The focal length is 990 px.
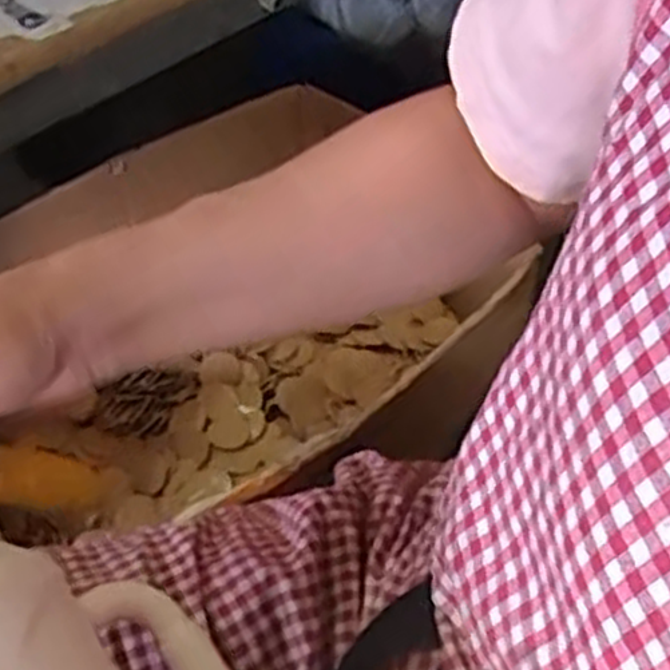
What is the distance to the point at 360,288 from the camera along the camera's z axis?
40.5 cm

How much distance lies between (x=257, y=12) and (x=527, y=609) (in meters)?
0.561

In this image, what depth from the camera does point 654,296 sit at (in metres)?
0.234

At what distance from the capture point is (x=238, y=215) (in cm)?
38.1

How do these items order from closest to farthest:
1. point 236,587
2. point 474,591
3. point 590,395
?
1. point 590,395
2. point 474,591
3. point 236,587

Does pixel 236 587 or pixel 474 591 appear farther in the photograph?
pixel 236 587

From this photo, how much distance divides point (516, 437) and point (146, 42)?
0.464m

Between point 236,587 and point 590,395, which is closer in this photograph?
point 590,395

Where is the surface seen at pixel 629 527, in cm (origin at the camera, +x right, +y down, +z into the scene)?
(6.7, 4.4, 23.5)

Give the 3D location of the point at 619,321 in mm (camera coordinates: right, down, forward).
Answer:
(67, -3, 243)

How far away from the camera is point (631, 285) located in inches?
9.51

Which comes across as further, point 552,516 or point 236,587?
point 236,587

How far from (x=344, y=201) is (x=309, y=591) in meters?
0.175

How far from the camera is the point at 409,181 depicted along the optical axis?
40.1 centimetres

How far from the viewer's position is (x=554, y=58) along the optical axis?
342 mm

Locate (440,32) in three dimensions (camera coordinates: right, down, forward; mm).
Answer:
(153, -448, 1483)

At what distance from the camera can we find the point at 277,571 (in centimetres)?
44.7

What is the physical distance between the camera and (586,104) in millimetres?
344

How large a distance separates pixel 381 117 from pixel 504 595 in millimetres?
209

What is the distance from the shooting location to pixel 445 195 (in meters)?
0.405

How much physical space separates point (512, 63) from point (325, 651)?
0.259 meters

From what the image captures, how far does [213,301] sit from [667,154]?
179mm

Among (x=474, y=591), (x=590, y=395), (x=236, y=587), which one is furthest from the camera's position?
(x=236, y=587)
